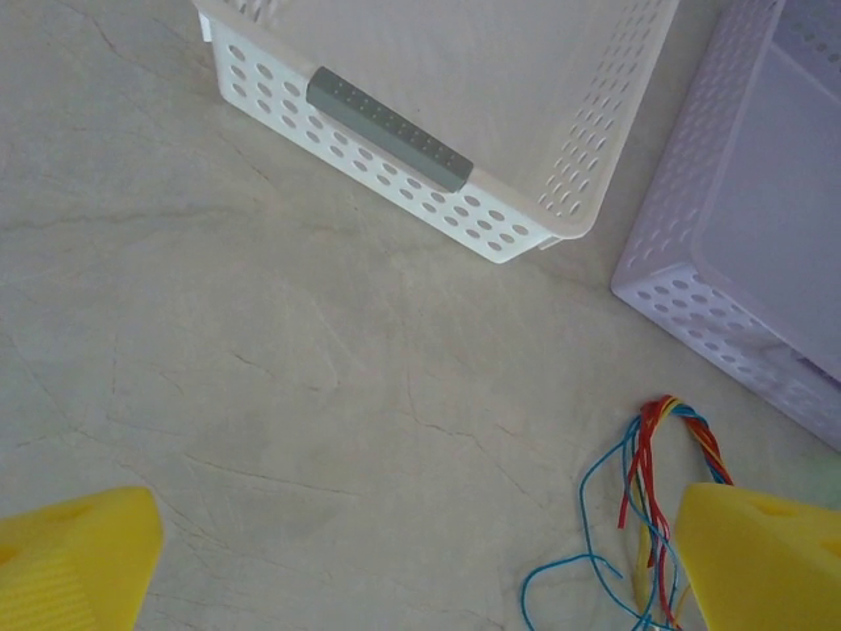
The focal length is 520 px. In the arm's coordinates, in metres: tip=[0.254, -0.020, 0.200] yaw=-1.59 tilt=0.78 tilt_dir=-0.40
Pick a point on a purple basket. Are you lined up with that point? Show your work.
Purple basket: at (731, 262)
Where the gripper would land if lowered vertically: (291, 474)
Gap right in the image ≈ 0.312 m
Gap up in the image ≈ 0.144 m
Image right, in the arm's axes = (cos(yaw), sin(yaw)) = (cos(-1.59), sin(-1.59)) = (-0.019, -1.000)
Image up, in the arm's axes = (-sin(yaw), cos(yaw)) = (1.000, -0.019)
Move = gap right × image right + gap up × image up = 0.312 × (-0.019, -1.000) + 0.144 × (1.000, -0.019) = (0.138, -0.315) m
Target = tip + move = (0.254, -0.020) + (0.138, -0.315) = (0.392, -0.335) m
Length of the move = √(0.138² + (-0.315)²) = 0.344 m
Lined up (within 0.02 m)? 0.344 ≥ 0.02, so no
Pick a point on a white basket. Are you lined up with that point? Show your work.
White basket: at (530, 88)
Where the gripper would land if lowered vertically: (291, 474)
Gap right in the image ≈ 0.147 m
Gap up in the image ≈ 0.252 m
Image right, in the arm's axes = (cos(yaw), sin(yaw)) = (cos(-1.59), sin(-1.59)) = (-0.019, -1.000)
Image up, in the arm's axes = (-sin(yaw), cos(yaw)) = (1.000, -0.019)
Move = gap right × image right + gap up × image up = 0.147 × (-0.019, -1.000) + 0.252 × (1.000, -0.019) = (0.249, -0.152) m
Target = tip + move = (0.254, -0.020) + (0.249, -0.152) = (0.503, -0.172) m
Length of the move = √(0.249² + (-0.152)²) = 0.292 m
Lined up (within 0.02 m)? 0.292 ≥ 0.02, so no
